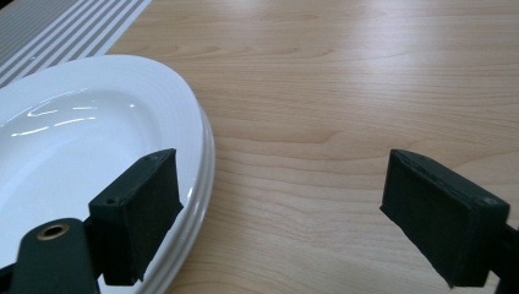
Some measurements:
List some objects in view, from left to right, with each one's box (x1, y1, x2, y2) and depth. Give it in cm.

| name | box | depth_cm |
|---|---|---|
| white plate | [0, 55, 214, 293] | 20.1 |
| striped placemat | [0, 0, 151, 87] | 38.6 |

